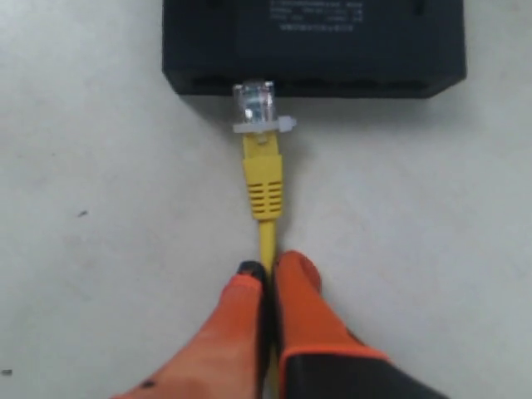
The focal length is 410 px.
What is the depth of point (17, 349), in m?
0.12
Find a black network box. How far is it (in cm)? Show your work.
Pixel: (332, 49)
Edges: (162, 49), (465, 49)
Apparent span = 465 - 162 = 303 px
True span: about 8.0 cm
Distance = focal length * true span / apparent span = 410 * 8.0 / 303 = 10.8 cm
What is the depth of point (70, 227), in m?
0.12
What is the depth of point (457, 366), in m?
0.13
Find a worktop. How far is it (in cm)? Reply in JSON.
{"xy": [92, 208], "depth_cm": 12.6}
